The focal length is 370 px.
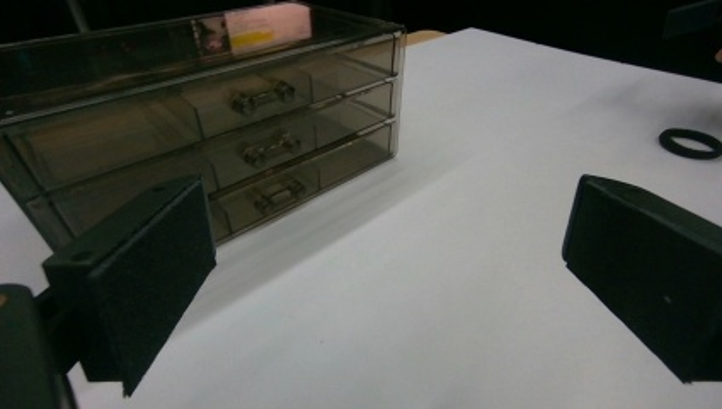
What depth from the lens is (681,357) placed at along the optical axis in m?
0.066

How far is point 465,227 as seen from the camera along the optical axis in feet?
0.839

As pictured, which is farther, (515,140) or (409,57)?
(409,57)

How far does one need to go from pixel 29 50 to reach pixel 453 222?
29.2 centimetres

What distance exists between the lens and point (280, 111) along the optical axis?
8.81 inches

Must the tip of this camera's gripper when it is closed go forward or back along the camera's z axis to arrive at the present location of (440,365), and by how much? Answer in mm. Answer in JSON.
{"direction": "forward", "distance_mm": 69}

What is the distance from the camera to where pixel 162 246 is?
2.79 inches

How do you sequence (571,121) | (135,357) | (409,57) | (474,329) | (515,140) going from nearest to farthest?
(135,357)
(474,329)
(515,140)
(571,121)
(409,57)

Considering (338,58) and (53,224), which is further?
(338,58)

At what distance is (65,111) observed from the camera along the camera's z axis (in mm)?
152

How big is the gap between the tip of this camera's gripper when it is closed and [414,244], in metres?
0.141

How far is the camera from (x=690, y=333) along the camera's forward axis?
0.211 feet

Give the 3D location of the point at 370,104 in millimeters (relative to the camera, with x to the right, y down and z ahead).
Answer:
(7, -74, 275)

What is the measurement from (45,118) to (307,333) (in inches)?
5.82

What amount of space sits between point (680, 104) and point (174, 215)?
539 mm

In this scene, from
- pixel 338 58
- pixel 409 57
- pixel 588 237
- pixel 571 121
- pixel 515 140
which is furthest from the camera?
pixel 409 57

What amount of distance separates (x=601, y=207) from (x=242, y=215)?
0.672 feet

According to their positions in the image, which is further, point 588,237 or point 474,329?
point 474,329

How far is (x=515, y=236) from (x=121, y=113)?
23.7cm

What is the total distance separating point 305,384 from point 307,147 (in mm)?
147

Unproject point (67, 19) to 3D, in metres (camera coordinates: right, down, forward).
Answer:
(-1.079, -0.680, 1.347)

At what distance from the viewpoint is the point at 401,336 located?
18.9 cm

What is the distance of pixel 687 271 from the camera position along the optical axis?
6.5 cm

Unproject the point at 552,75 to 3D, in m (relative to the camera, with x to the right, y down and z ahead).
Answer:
(0.259, -0.175, 0.497)

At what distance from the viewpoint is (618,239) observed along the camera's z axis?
78 mm

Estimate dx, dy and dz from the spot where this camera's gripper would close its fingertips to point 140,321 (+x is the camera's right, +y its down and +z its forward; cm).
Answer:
(-4.4, 2.5, -4.3)

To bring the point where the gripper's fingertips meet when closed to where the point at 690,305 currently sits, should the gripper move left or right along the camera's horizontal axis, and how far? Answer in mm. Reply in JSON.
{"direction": "right", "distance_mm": 53}
